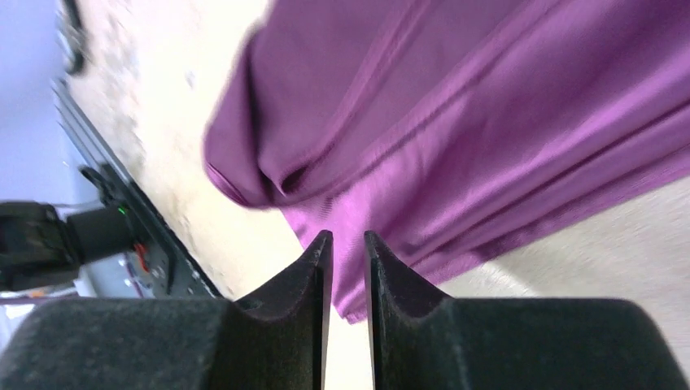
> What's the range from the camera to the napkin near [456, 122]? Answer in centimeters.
14.4 centimeters.
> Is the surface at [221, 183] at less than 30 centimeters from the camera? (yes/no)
Yes.
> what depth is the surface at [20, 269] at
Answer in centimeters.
32.9 centimeters.
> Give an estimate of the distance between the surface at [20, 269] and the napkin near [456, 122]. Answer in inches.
16.2 inches.
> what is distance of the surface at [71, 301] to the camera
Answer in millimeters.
34 millimeters.
